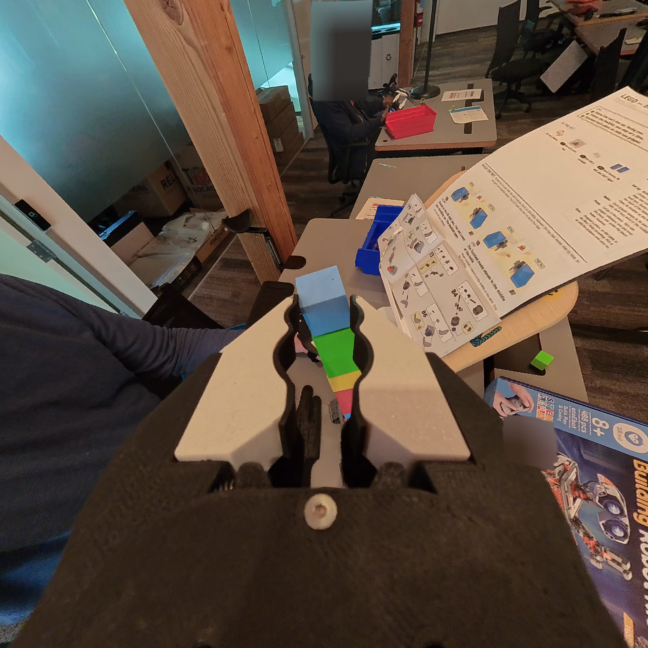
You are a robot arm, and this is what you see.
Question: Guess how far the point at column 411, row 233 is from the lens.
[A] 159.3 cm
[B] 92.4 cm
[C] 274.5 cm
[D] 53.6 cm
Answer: D

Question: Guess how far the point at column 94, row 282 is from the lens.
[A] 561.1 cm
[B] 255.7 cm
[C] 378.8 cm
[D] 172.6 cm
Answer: D

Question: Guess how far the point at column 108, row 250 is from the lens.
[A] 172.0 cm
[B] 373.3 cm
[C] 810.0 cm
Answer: A

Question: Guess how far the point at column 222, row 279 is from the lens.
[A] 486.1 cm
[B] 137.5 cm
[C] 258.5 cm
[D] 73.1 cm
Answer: C

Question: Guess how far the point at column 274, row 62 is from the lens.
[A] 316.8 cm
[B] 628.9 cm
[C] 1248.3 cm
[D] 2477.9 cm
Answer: A

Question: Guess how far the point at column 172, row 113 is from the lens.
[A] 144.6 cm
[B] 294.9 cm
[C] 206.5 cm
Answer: C

